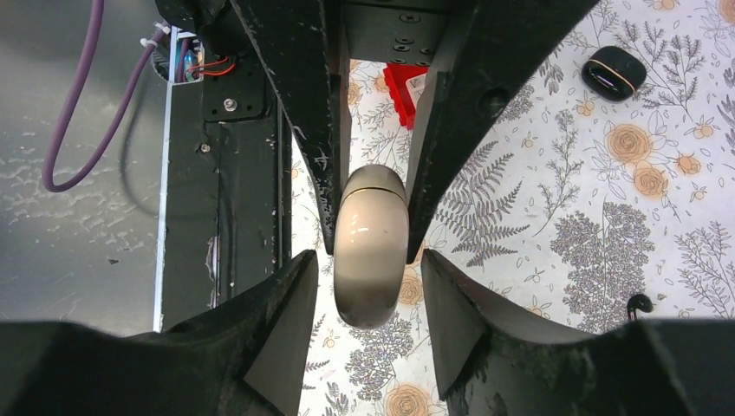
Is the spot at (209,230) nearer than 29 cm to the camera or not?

nope

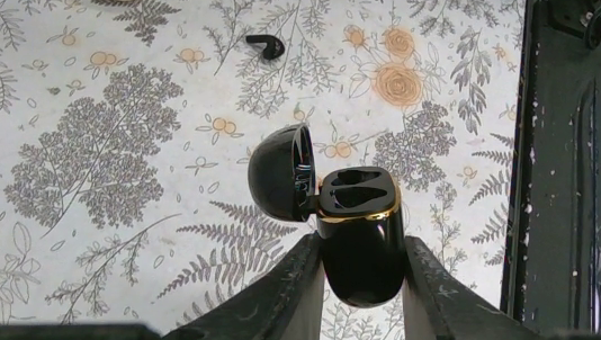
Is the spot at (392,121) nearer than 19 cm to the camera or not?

nope

